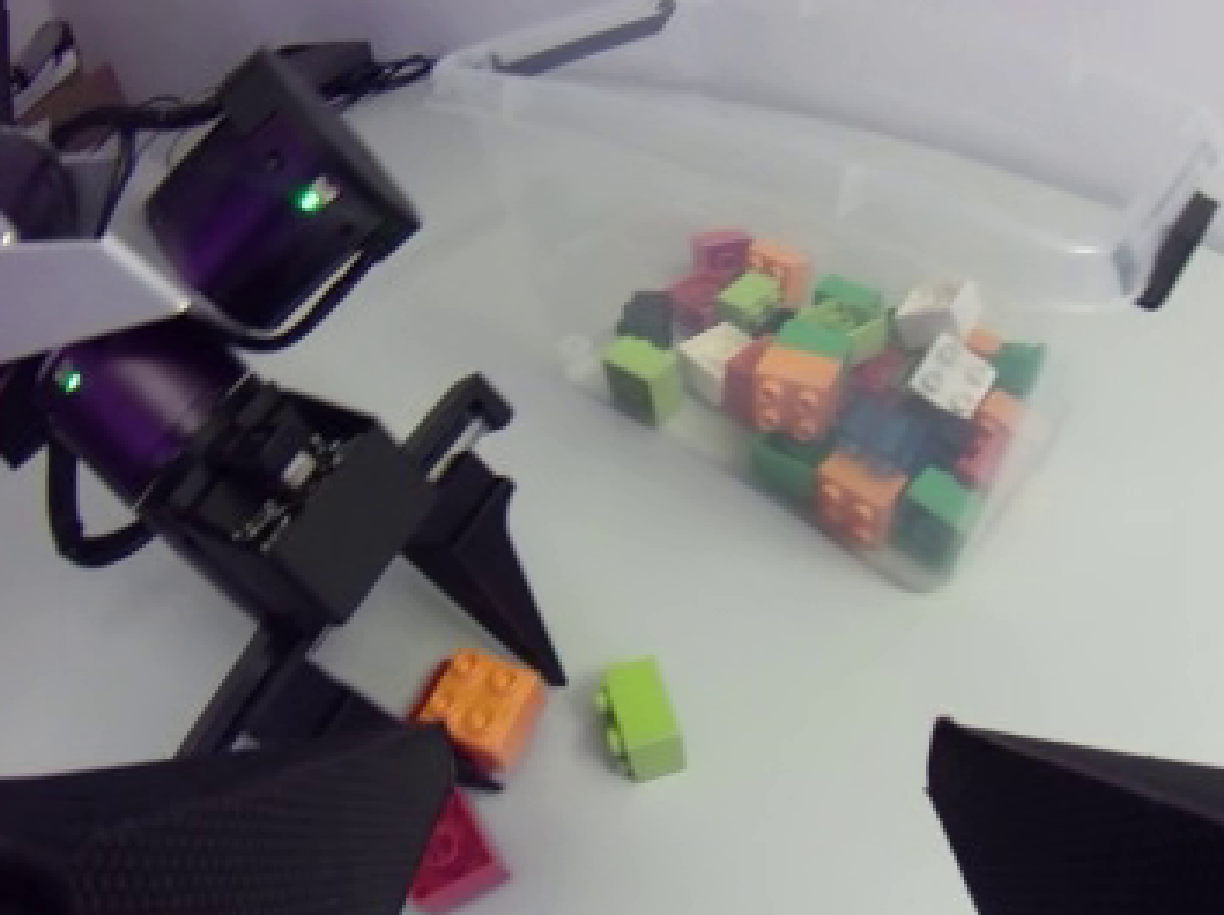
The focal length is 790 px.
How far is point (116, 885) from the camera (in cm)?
4.0
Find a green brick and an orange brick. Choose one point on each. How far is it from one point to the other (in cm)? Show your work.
Green brick: pixel (636, 712), depth ~ 25.5 cm
Orange brick: pixel (473, 705), depth ~ 25.0 cm
Offset in the image plane ~ 5.4 cm
Depth offset = 25.5 - 25.0 = 0.5 cm
Distance = sqrt(offset in the image plane**2 + depth offset**2) = sqrt(5.4**2 + 0.5**2) = 5.4 cm
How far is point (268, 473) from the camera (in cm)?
17.4
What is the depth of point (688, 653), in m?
0.303
